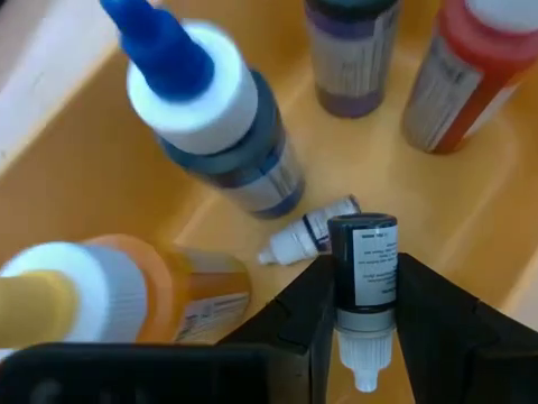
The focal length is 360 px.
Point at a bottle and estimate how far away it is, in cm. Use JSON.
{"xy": [204, 100], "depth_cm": 8.0}
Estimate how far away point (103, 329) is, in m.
0.073
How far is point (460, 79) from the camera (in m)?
0.114
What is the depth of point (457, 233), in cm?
16.5
